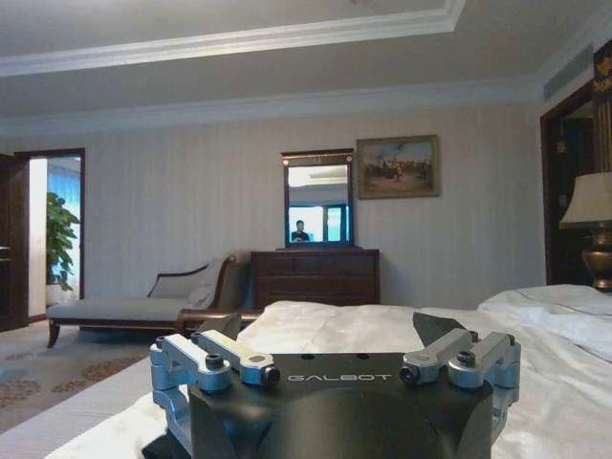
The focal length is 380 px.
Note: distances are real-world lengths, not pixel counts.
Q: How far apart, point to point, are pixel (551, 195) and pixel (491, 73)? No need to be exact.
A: 4 ft.
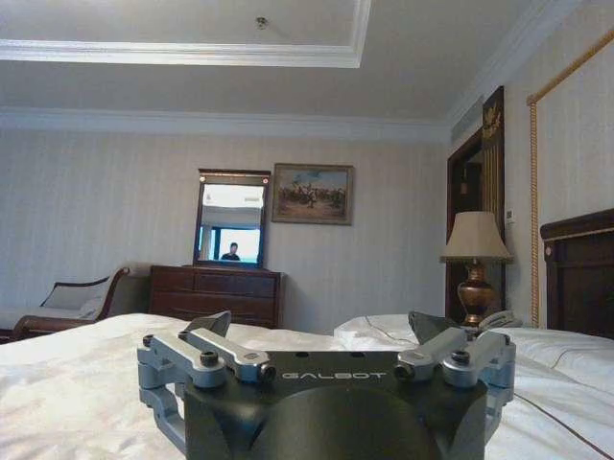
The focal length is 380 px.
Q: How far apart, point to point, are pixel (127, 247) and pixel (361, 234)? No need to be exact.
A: 8 ft.
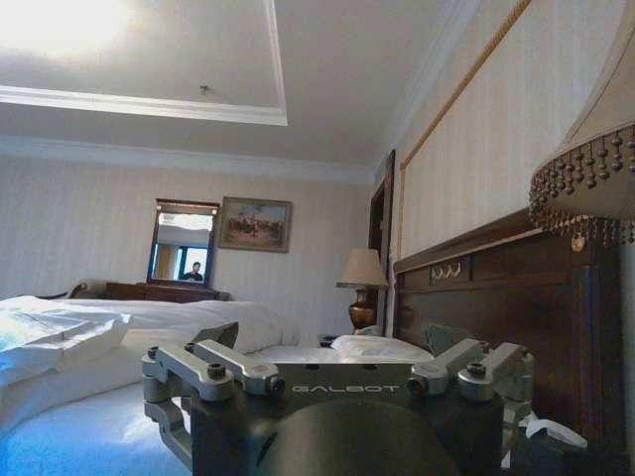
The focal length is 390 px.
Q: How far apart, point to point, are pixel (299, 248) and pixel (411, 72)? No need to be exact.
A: 8 ft.
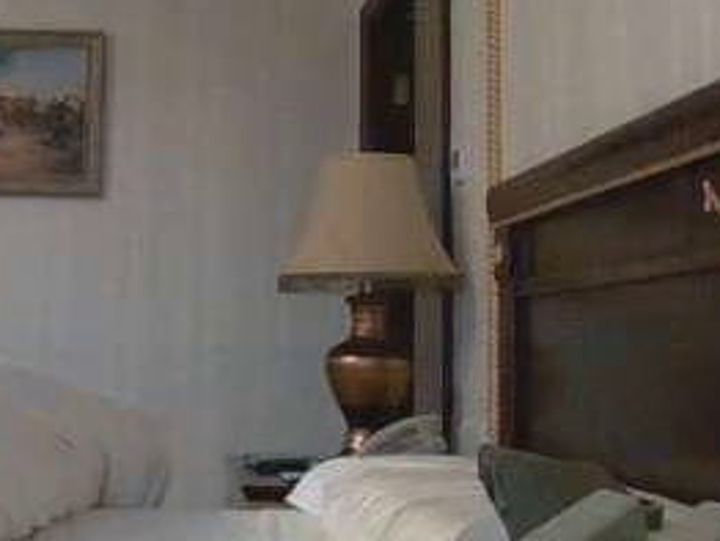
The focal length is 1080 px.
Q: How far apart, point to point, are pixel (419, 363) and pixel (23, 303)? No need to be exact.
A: 5 ft.
